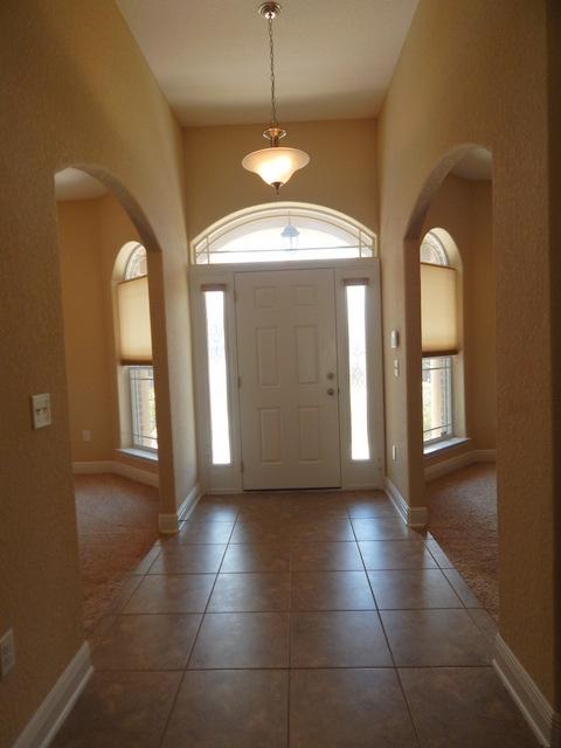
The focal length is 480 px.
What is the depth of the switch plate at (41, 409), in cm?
168.9
